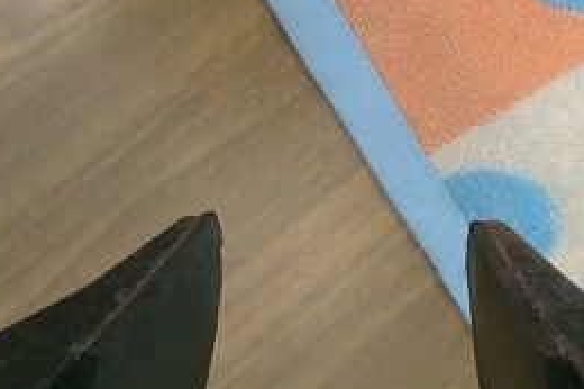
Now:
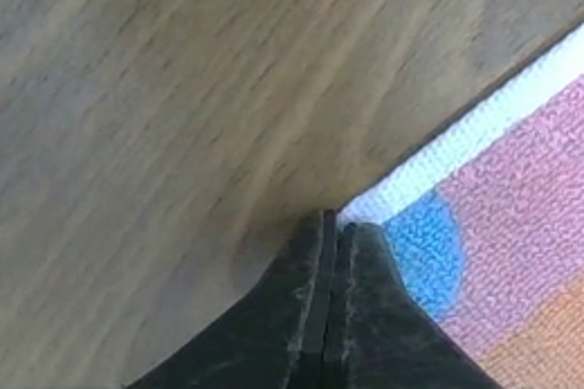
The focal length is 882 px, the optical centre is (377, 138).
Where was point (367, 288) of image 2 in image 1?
on the gripper
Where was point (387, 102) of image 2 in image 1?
out of view
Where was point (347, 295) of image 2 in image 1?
on the gripper
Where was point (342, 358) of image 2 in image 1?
on the gripper
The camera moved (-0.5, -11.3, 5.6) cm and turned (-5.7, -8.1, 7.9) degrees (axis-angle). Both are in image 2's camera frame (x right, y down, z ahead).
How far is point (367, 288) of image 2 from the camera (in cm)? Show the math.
Match in image 1: it moves with the camera, so can't triangulate
Depth ~ 10.7 cm
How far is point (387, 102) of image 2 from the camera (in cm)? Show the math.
Match in image 1: out of view, so can't triangulate
Depth ~ 14.4 cm
